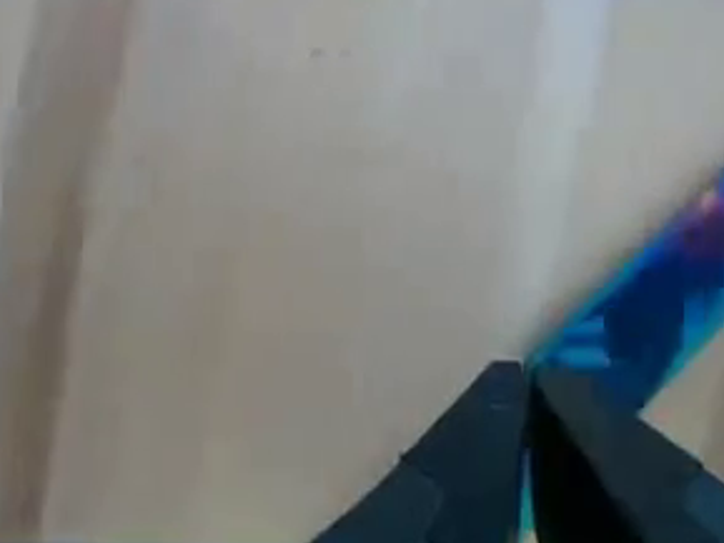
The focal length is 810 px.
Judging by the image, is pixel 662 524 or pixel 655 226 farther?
pixel 655 226

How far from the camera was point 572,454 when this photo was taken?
0.254 ft

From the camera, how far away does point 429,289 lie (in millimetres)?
132

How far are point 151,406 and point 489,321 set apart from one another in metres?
0.06

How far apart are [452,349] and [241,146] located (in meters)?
0.05

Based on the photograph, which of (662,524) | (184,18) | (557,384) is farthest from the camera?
(184,18)

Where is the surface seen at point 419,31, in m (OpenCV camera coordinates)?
(0.010, -0.039, 0.130)

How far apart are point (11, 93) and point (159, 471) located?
62mm

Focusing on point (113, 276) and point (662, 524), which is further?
point (113, 276)

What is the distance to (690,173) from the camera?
5.24 inches

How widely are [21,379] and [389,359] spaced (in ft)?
0.19

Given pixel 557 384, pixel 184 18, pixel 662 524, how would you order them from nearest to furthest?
1. pixel 662 524
2. pixel 557 384
3. pixel 184 18

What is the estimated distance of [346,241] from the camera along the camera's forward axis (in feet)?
0.43

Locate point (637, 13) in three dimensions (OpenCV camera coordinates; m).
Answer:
(0.046, -0.043, 0.131)

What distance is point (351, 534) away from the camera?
6.2cm

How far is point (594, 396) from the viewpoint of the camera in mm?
90

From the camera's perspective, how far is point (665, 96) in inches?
5.20

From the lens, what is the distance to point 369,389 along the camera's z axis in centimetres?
13.3

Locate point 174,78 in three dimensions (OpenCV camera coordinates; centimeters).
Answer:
(-2.8, -3.0, 12.8)

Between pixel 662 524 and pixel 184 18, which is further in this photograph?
pixel 184 18

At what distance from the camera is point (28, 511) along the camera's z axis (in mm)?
132

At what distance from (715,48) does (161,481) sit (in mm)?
116

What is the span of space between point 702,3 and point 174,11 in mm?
86
